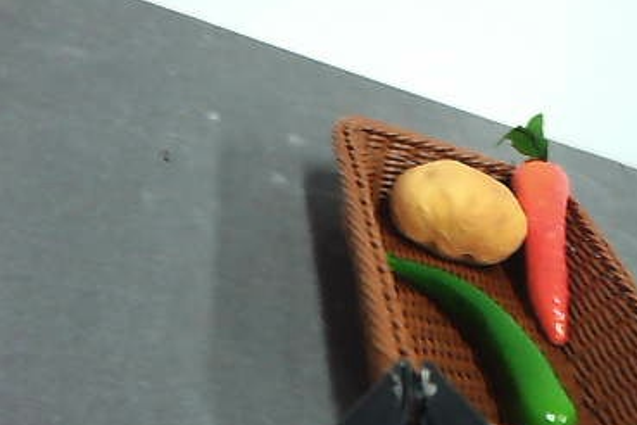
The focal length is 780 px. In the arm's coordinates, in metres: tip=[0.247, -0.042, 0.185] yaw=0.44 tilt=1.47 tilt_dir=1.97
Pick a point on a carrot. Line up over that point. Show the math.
Carrot: at (542, 246)
Spot straight below the gripper: below the picture
Offset right in the picture ≈ 0.137 m
Offset up in the picture ≈ 0.343 m
Picture right, in the arm's axes = (cos(yaw), sin(yaw)) = (cos(0.44), sin(0.44)) = (0.905, 0.426)
Picture up, in the arm's axes = (-sin(yaw), cos(yaw)) = (-0.426, 0.905)
Move = offset right * picture right + offset up * picture up = 0.137 * (0.905, 0.426) + 0.343 * (-0.426, 0.905) = (-0.022, 0.369) m
New position = tip + move = (0.247, -0.042) + (-0.022, 0.369) = (0.225, 0.327) m
Distance to move = sqrt((-0.022)^2 + 0.369^2) = 0.370 m
Lined up before moving (within 0.02 m)? 0.370 >= 0.02, so no
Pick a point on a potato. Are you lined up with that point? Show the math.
Potato: at (458, 209)
Spot straight below the gripper: below the picture
Offset right in the picture ≈ 0.073 m
Offset up in the picture ≈ 0.334 m
Picture right, in the arm's axes = (cos(yaw), sin(yaw)) = (cos(0.44), sin(0.44)) = (0.905, 0.426)
Picture up, in the arm's axes = (-sin(yaw), cos(yaw)) = (-0.426, 0.905)
Move = offset right * picture right + offset up * picture up = 0.073 * (0.905, 0.426) + 0.334 * (-0.426, 0.905) = (-0.076, 0.333) m
New position = tip + move = (0.247, -0.042) + (-0.076, 0.333) = (0.171, 0.291) m
Distance to move = sqrt((-0.076)^2 + 0.333^2) = 0.342 m
Lined up (within 0.02 m)? 0.342 >= 0.02, so no
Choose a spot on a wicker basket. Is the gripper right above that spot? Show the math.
Wicker basket: at (365, 265)
Spot straight below the gripper: below the picture
Offset right in the picture ≈ 0.018 m
Offset up in the picture ≈ 0.225 m
Picture right, in the arm's axes = (cos(yaw), sin(yaw)) = (cos(0.44), sin(0.44)) = (0.905, 0.426)
Picture up, in the arm's axes = (-sin(yaw), cos(yaw)) = (-0.426, 0.905)
Move = offset right * picture right + offset up * picture up = 0.018 * (0.905, 0.426) + 0.225 * (-0.426, 0.905) = (-0.080, 0.211) m
New position = tip + move = (0.247, -0.042) + (-0.080, 0.211) = (0.167, 0.169) m
Distance to move = sqrt((-0.080)^2 + 0.211^2) = 0.226 m
Lined up (within 0.02 m)? 0.226 >= 0.02, so no
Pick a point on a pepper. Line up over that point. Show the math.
Pepper: at (487, 339)
Spot straight below the gripper: below the picture
Offset right in the picture ≈ 0.099 m
Offset up in the picture ≈ 0.245 m
Picture right, in the arm's axes = (cos(yaw), sin(yaw)) = (cos(0.44), sin(0.44)) = (0.905, 0.426)
Picture up, in the arm's axes = (-sin(yaw), cos(yaw)) = (-0.426, 0.905)
Move = offset right * picture right + offset up * picture up = 0.099 * (0.905, 0.426) + 0.245 * (-0.426, 0.905) = (-0.015, 0.264) m
New position = tip + move = (0.247, -0.042) + (-0.015, 0.264) = (0.232, 0.222) m
Distance to move = sqrt((-0.015)^2 + 0.264^2) = 0.264 m
Lined up before moving (within 0.02 m)? 0.264 >= 0.02, so no
